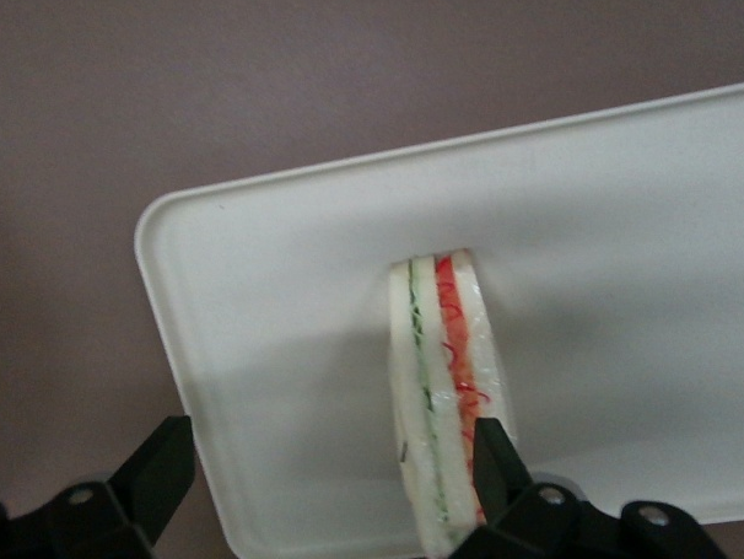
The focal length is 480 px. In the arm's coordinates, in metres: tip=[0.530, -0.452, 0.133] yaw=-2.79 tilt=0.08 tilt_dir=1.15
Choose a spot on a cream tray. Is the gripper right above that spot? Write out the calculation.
Cream tray: at (284, 277)
Where the gripper would land: (362, 310)
Error right in the image ≈ -0.047 m
Error up in the image ≈ 0.021 m
Image right, in the arm's axes = (cos(yaw), sin(yaw)) = (cos(-2.79), sin(-2.79)) = (-0.939, -0.344)
Image up, in the arm's axes = (-sin(yaw), cos(yaw)) = (0.344, -0.939)
Move = error right × image right + error up × image up = -0.047 × (-0.939, -0.344) + 0.021 × (0.344, -0.939) = (0.051, -0.004) m
Goal = tip + move = (0.530, -0.452) + (0.051, -0.004) = (0.581, -0.456) m
Distance to move = √(0.051² + (-0.004)²) = 0.051 m
Lined up (within 0.02 m)? 0.051 ≥ 0.02, so no
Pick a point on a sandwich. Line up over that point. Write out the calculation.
Sandwich: at (437, 387)
Where the gripper would land: (362, 310)
Error right in the image ≈ 0.041 m
Error up in the image ≈ -0.024 m
Image right, in the arm's axes = (cos(yaw), sin(yaw)) = (cos(-2.79), sin(-2.79)) = (-0.939, -0.344)
Image up, in the arm's axes = (-sin(yaw), cos(yaw)) = (0.344, -0.939)
Move = error right × image right + error up × image up = 0.041 × (-0.939, -0.344) + (-0.024) × (0.344, -0.939) = (-0.047, 0.008) m
Goal = tip + move = (0.530, -0.452) + (-0.047, 0.008) = (0.483, -0.444) m
Distance to move = √((-0.047)² + 0.008²) = 0.048 m
Lined up before moving (within 0.02 m)? 0.048 ≥ 0.02, so no
